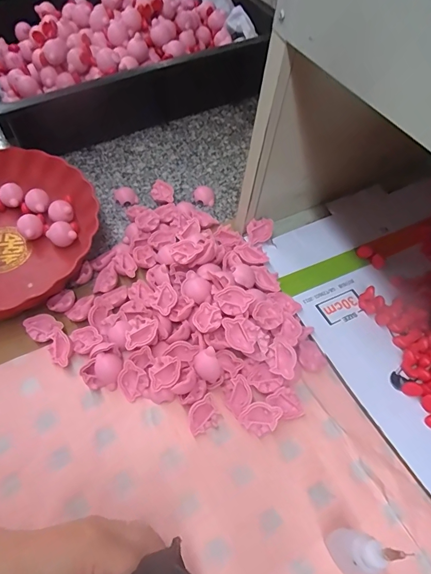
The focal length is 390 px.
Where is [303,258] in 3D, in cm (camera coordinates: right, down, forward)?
(9.6, -3.0, 43.8)

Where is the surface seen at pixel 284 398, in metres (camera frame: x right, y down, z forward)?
(0.062, 0.103, 0.351)

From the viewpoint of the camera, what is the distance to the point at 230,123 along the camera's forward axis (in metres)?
0.604

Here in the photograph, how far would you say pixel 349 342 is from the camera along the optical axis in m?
0.389

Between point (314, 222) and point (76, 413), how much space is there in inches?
13.18

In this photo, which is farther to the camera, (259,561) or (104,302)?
(104,302)

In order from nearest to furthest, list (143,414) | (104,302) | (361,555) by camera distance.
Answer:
(361,555) < (143,414) < (104,302)

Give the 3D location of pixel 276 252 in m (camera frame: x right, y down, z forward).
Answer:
(0.067, -0.037, 0.434)

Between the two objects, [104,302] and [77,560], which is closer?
[77,560]

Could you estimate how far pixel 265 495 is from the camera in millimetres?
314

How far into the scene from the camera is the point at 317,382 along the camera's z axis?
37.2 cm

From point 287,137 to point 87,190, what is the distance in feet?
0.750

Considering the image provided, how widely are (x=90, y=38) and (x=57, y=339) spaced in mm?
445

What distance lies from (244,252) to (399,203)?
21.7 centimetres

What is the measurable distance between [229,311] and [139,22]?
45.0cm

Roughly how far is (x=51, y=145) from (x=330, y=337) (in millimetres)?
457

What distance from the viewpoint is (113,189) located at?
0.511 meters

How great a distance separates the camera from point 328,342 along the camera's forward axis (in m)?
0.387

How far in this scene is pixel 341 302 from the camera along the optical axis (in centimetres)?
41.4

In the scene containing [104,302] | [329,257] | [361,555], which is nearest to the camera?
[361,555]

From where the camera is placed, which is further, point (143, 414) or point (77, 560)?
point (143, 414)

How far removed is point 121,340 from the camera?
1.188ft

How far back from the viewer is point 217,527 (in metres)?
0.296
